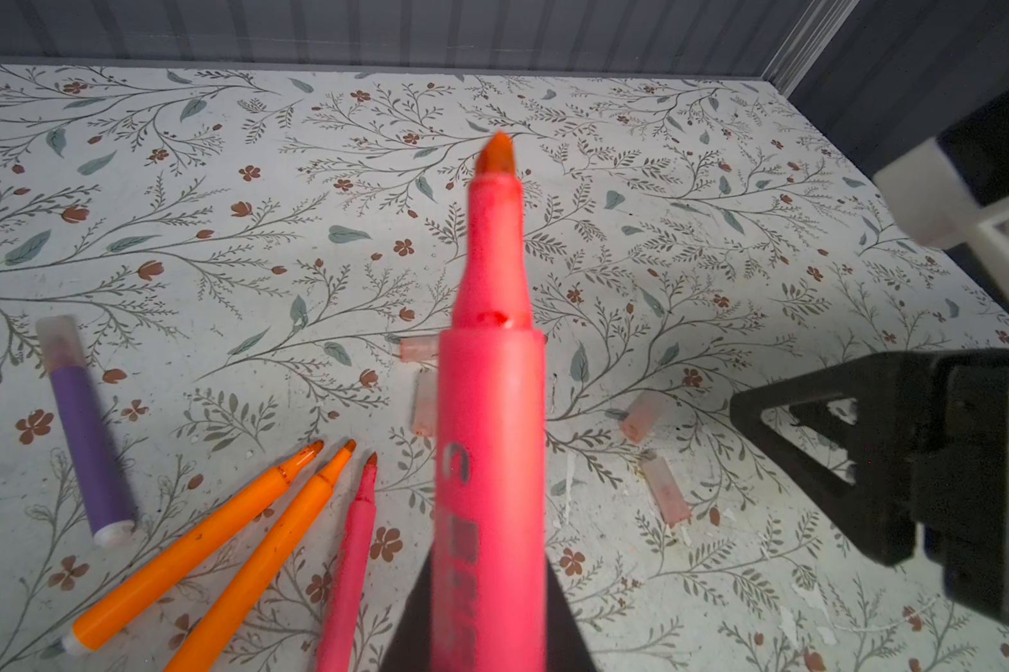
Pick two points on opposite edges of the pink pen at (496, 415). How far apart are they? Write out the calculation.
Actual span ≈ 1.4 cm
Endpoints: (438, 415), (544, 416)
Span in the image = √((544 - 438)² + (416 - 415)²) = 106 px
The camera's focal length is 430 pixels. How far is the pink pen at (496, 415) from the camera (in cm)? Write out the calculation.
Distance from the camera = focal length × actual span / span in the image = 430 × 1.4 / 106 = 5.7 cm
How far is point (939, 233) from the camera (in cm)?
15.0
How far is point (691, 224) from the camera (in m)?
0.43
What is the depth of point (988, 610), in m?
0.12
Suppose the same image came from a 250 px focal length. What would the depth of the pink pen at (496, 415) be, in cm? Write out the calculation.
Distance from the camera = focal length × actual span / span in the image = 250 × 1.4 / 106 = 3.3 cm
